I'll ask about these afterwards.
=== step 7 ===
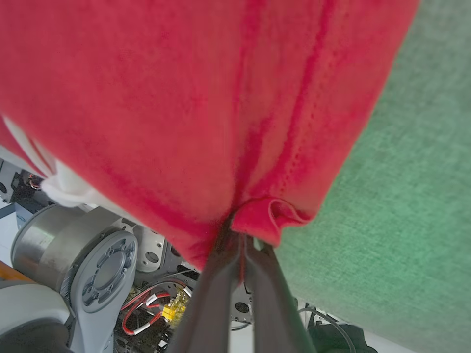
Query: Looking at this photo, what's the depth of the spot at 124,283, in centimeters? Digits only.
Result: 35.4
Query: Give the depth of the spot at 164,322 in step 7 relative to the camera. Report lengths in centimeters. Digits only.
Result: 41.0
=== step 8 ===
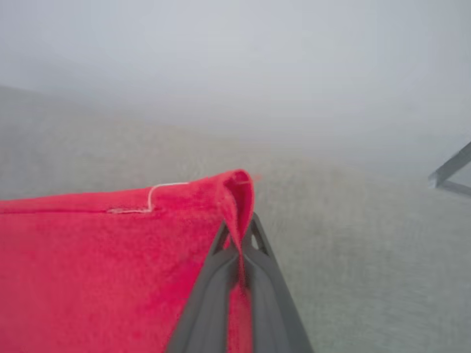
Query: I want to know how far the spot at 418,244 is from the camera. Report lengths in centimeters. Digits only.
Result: 17.8
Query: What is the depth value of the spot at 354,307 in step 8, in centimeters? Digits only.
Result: 15.8
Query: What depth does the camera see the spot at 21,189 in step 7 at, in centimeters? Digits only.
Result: 42.0
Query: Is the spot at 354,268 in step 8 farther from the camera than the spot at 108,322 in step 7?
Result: no
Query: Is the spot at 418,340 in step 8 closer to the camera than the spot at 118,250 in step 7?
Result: yes
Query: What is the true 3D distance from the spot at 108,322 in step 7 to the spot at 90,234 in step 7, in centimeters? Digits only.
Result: 14.9
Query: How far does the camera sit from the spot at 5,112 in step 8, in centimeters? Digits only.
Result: 36.6
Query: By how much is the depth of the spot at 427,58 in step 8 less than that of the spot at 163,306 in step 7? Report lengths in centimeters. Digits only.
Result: 12.9
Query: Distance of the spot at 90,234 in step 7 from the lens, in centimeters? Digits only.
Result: 29.9
